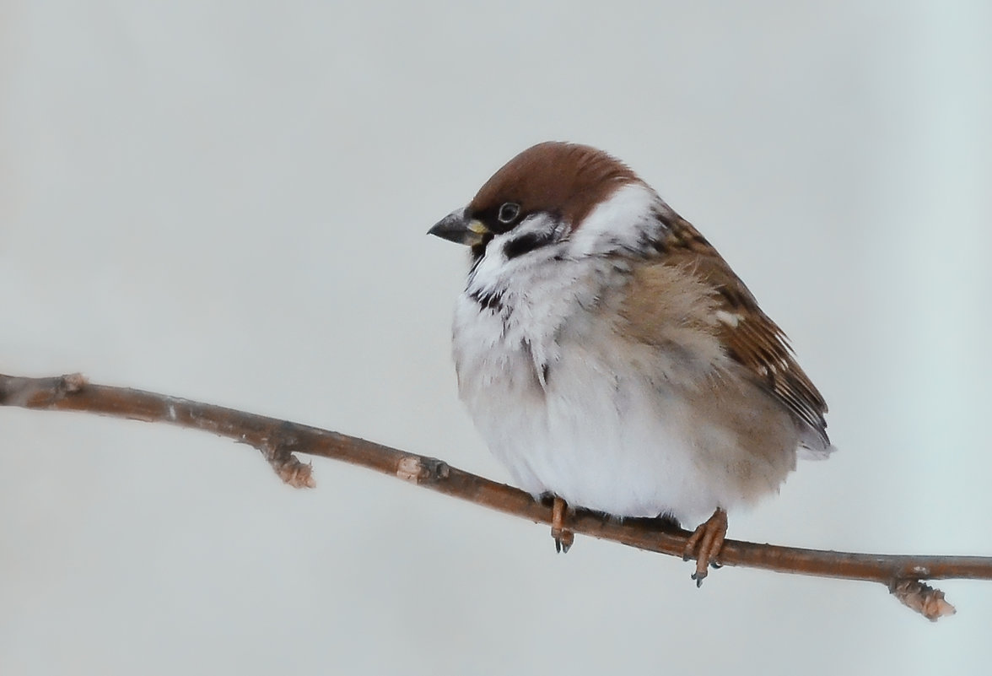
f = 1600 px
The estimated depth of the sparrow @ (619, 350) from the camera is 33.9 cm.
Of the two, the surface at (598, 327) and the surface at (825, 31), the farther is the surface at (825, 31).
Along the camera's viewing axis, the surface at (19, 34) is 38.8 cm out.
